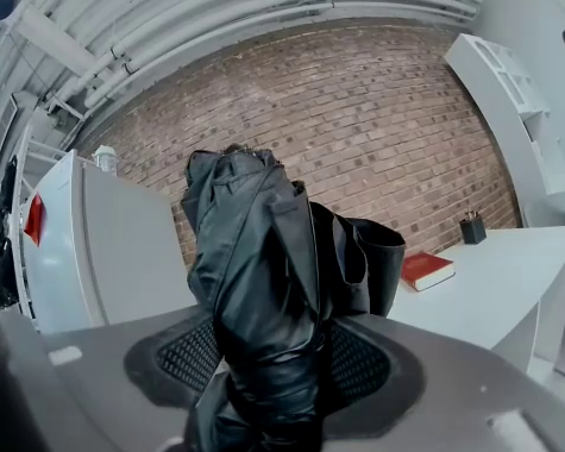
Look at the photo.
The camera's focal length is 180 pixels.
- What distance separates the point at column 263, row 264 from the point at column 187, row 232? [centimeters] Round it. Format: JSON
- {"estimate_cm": 100}
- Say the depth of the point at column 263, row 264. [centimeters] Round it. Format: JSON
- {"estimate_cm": 9}
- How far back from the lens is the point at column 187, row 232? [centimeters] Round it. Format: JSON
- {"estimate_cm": 93}
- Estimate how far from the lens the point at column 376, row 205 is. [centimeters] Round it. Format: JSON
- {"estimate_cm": 86}
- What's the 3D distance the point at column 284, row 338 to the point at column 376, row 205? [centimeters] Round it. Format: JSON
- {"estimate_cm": 92}
